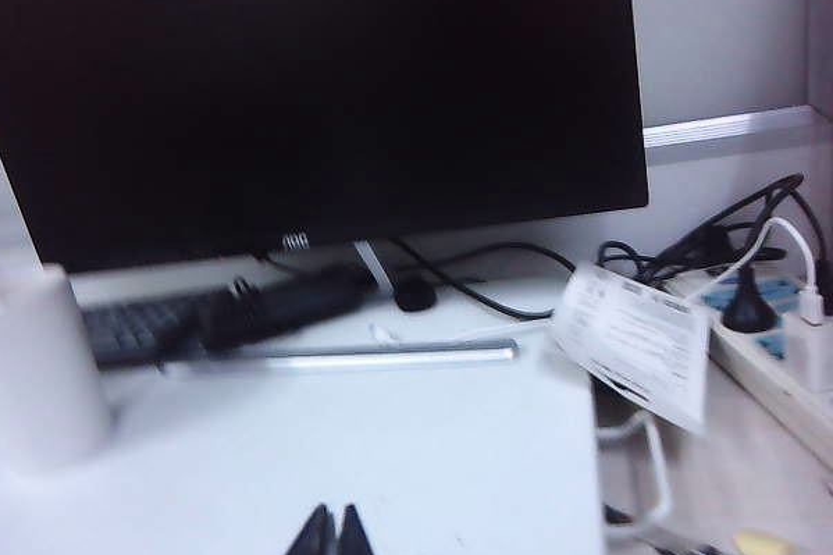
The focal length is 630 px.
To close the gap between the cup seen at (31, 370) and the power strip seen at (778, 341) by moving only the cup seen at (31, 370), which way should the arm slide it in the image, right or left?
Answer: right
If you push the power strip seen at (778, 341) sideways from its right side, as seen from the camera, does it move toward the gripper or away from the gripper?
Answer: toward the gripper
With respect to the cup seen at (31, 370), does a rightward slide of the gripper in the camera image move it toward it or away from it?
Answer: away from it
